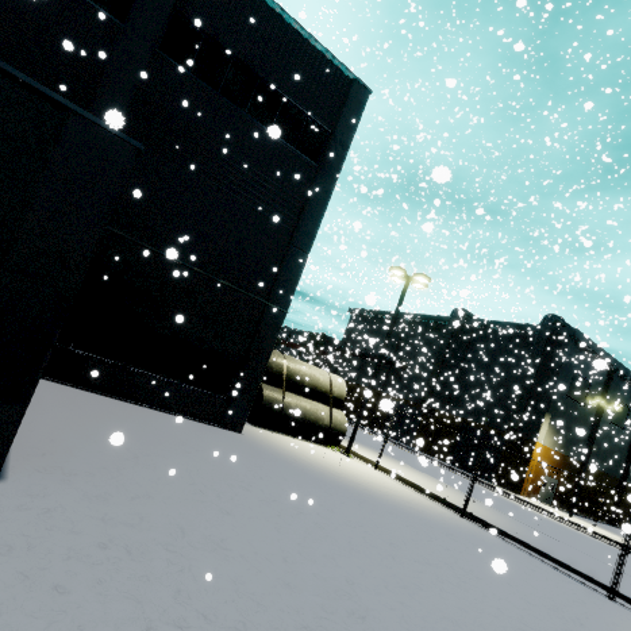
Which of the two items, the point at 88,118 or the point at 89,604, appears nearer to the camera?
the point at 89,604

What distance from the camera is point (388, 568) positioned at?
8136 mm

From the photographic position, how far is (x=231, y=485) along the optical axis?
30.7 feet

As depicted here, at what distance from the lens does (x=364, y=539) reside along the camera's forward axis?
9.27 meters

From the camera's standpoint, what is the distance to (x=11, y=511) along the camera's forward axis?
484 centimetres

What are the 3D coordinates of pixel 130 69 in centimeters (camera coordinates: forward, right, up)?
(1329, -582, 763)

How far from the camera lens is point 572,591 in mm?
12135

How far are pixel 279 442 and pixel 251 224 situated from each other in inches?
351

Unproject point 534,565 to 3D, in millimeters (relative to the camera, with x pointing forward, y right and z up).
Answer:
(13508, 6589, -7644)

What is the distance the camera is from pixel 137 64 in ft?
44.0

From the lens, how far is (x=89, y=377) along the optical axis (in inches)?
526

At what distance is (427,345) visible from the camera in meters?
53.7

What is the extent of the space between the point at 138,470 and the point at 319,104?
15.3 meters

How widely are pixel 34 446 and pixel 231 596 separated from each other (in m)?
4.54

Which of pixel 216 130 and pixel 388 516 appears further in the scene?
pixel 216 130

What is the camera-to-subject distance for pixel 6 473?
5.70 meters

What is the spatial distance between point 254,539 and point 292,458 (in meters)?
8.61

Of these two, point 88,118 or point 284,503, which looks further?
point 284,503

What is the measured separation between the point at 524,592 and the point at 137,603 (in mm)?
9581

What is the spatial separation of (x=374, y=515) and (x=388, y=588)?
15.7 ft

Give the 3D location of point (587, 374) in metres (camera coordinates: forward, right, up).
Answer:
(44.67, 26.39, -5.97)

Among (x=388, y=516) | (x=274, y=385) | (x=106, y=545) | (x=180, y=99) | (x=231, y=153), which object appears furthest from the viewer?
(x=274, y=385)

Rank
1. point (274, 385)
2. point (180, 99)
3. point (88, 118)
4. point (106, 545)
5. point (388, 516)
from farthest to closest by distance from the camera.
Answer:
point (274, 385) > point (180, 99) > point (388, 516) > point (88, 118) > point (106, 545)
